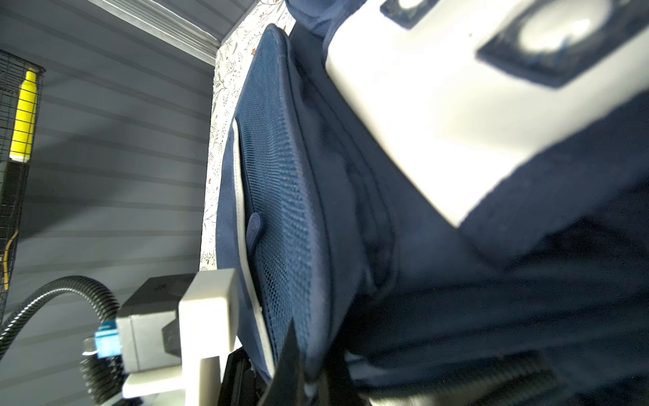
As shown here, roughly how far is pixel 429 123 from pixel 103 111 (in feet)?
2.02

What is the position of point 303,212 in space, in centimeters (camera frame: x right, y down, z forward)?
(-0.4, 0.6, 9.2)

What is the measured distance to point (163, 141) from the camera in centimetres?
53.1

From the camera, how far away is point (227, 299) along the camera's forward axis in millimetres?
106

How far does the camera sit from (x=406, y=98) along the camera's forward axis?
3.34 inches

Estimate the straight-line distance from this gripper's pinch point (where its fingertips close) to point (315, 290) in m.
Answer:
0.03

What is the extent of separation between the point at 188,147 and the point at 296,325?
0.60 meters

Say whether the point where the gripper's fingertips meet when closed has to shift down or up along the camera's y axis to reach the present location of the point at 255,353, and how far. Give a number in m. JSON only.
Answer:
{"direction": "down", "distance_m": 0.033}

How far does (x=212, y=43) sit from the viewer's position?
600 millimetres

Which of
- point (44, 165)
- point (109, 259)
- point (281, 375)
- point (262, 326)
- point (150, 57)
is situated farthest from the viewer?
point (150, 57)

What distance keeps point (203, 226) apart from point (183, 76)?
35.7cm

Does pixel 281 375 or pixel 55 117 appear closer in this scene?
pixel 281 375

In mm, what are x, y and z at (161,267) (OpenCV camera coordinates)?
(-344, 147, 515)

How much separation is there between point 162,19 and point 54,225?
1.510ft

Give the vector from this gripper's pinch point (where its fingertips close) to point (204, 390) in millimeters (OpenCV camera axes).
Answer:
(-51, 35, 14)

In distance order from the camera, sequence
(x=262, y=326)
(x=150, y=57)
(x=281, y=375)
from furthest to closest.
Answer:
1. (x=150, y=57)
2. (x=262, y=326)
3. (x=281, y=375)

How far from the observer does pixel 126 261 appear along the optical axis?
472 millimetres

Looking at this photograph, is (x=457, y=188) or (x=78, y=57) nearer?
(x=457, y=188)

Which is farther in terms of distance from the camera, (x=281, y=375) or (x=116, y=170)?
(x=116, y=170)

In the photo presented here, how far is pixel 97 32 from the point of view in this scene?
459 millimetres

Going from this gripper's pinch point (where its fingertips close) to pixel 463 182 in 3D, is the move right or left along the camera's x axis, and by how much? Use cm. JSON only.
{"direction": "right", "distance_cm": 4.6}

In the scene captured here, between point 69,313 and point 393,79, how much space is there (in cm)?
62.4

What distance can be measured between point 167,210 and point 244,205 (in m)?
0.46

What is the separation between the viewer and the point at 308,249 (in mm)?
85

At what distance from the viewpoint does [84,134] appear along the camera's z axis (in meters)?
0.44

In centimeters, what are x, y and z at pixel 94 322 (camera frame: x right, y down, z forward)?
(-41.9, 22.4, 43.5)

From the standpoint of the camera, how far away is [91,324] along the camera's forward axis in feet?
1.42
